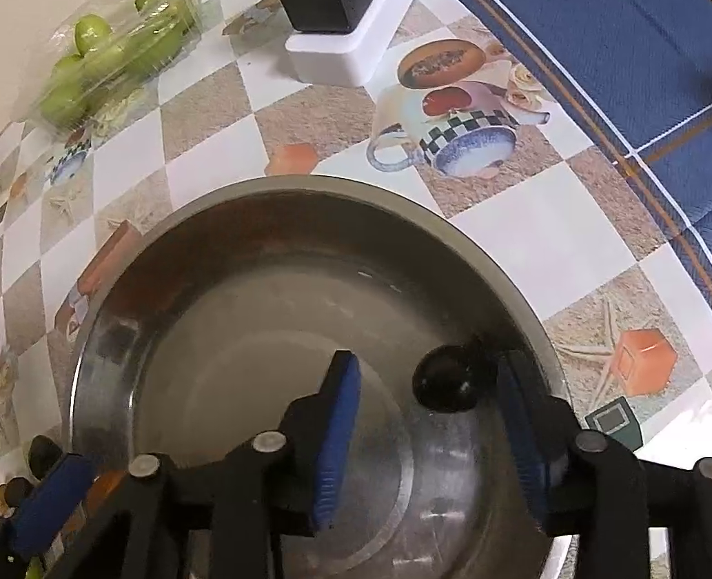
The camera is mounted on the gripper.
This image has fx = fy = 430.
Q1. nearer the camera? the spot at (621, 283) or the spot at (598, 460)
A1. the spot at (598, 460)

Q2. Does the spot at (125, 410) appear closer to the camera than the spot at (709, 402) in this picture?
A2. no

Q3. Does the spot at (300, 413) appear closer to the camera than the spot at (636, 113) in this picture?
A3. yes

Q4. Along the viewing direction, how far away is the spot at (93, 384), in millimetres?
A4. 188 millimeters

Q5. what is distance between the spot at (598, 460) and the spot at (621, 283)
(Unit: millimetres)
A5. 122 millimeters

